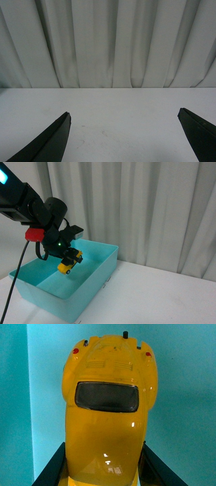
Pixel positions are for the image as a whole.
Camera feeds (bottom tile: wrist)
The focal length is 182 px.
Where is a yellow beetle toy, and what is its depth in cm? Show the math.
Location: (108, 430)
Edge pixels: (65, 411), (147, 421)
Span in the image = sqrt((147 - 65)**2 + (421 - 411)**2) = 83 px
Actual span ~ 3.5 cm
Distance from the camera = focal length * actual span / span in the image = 182 * 3.5 / 83 = 7.7 cm
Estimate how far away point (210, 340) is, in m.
0.159
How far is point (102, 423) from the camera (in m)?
0.072
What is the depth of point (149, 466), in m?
0.080
